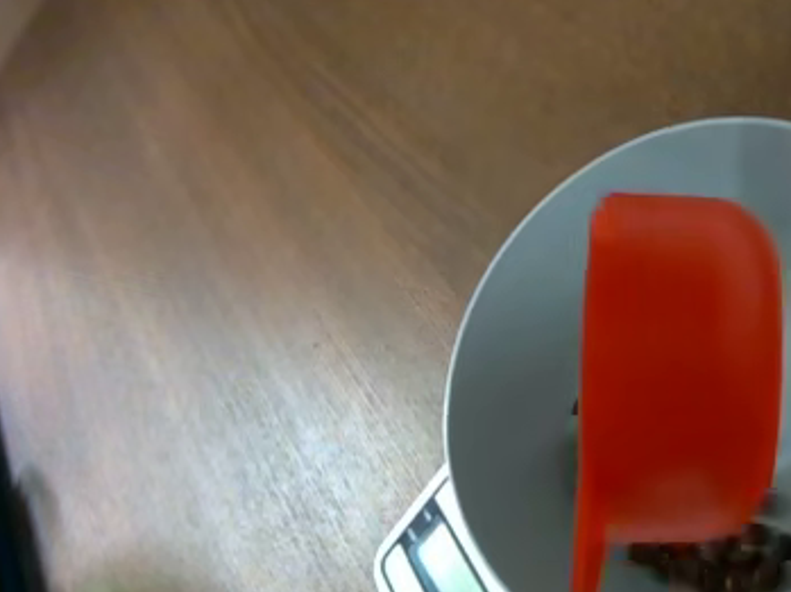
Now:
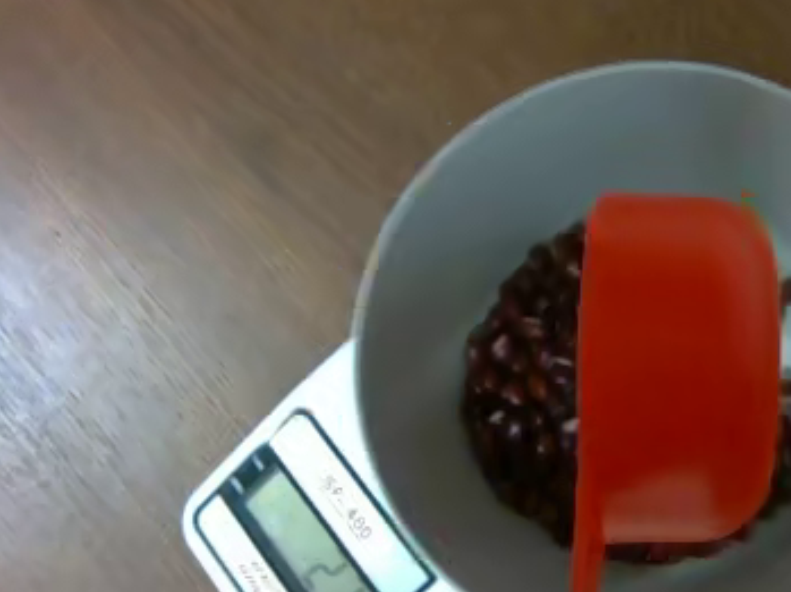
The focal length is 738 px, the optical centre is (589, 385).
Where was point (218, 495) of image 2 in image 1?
[399, 544]
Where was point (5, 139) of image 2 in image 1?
[292, 281]
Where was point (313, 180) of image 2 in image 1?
hidden
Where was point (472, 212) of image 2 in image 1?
[553, 277]
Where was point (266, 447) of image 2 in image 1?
[432, 501]
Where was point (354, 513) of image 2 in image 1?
hidden
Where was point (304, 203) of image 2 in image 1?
hidden
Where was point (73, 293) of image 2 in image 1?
[323, 390]
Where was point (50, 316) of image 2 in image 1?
[308, 408]
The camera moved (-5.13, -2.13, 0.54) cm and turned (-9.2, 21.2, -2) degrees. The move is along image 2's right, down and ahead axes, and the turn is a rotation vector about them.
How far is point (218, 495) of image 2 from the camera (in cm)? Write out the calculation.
Same point in image 1: (399, 544)
Lens distortion: small
With the camera's turn undone = (399, 544) rotated by (9.2, -21.2, 2) degrees = (64, 427)
Parallax in x = 64 - 218 = -154 px
Pixels from centre = 64 - 589 = -525 px
Depth = (focal length × move right - pixels from centre × move ahead) / parallax = (738 × (-5.13) - (-525) × 0.54) / (-154) = (-3785.94 - (-283.5)) / (-154) = -3502.44 / (-154) = 22.7 cm
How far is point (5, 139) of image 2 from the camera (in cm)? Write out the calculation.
Same point in image 1: (292, 281)
Lens distortion: too large to triangulate
Depth by eye ≈ 28.1 cm
